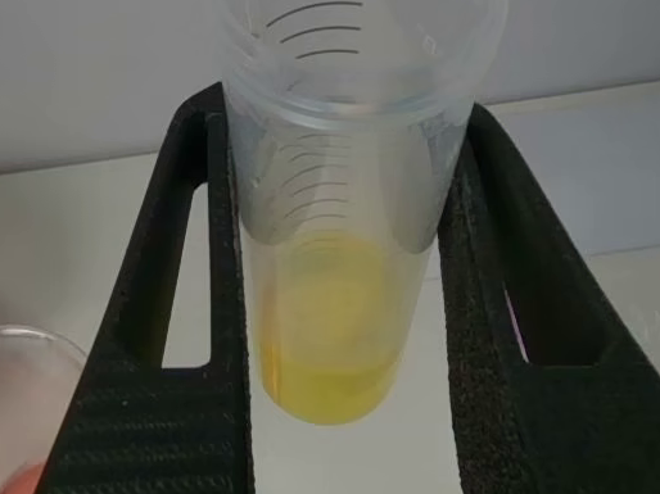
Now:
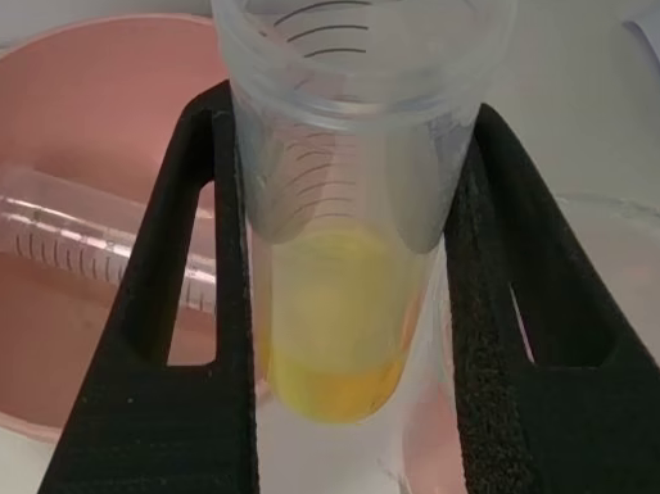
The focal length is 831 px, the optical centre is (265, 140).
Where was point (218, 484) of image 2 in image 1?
on the gripper
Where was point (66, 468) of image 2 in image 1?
on the gripper
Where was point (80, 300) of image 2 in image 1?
out of view
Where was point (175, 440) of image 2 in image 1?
on the gripper
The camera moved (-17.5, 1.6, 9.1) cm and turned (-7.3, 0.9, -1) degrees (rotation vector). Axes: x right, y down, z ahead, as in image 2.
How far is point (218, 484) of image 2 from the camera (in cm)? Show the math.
Same point in image 1: it moves with the camera, so can't triangulate
Estimated depth ≈ 6.9 cm
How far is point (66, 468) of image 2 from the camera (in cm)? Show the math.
Same point in image 1: it moves with the camera, so can't triangulate
Estimated depth ≈ 7.0 cm
